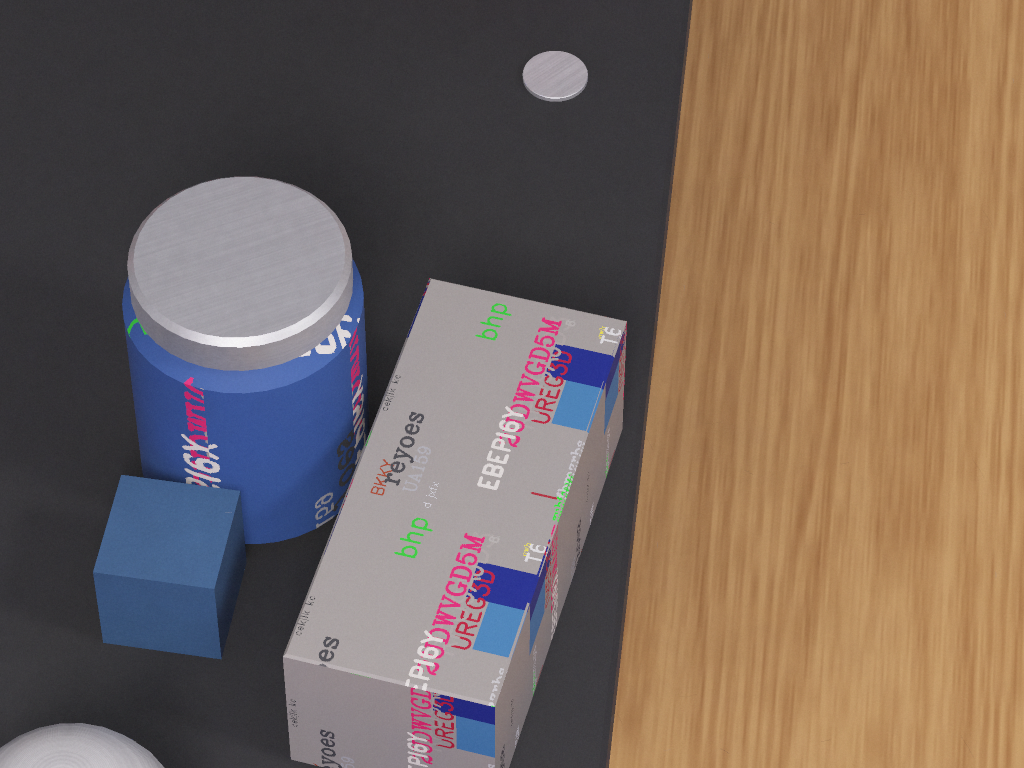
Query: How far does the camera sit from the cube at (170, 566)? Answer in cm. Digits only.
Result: 113.4
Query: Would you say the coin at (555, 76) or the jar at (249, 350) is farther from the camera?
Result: coin
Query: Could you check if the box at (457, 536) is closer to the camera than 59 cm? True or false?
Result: false
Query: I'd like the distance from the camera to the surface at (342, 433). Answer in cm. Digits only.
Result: 115.8
